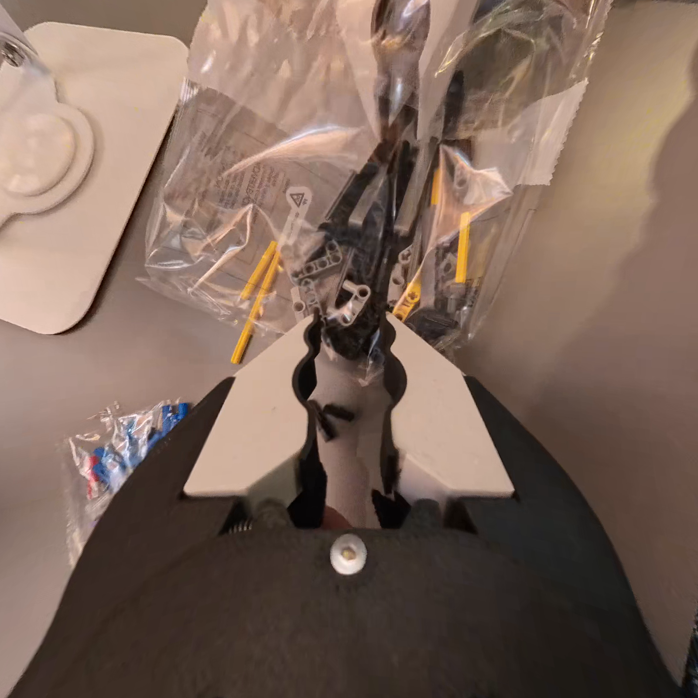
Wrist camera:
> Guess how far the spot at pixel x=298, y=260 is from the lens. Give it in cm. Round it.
15 cm
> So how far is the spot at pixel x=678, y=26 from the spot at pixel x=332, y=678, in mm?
314 mm
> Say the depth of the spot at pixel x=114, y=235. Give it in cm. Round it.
20 cm
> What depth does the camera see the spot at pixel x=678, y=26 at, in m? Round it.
0.16 m
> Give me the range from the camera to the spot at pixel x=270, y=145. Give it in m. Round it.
0.16 m
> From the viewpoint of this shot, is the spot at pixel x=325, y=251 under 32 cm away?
yes
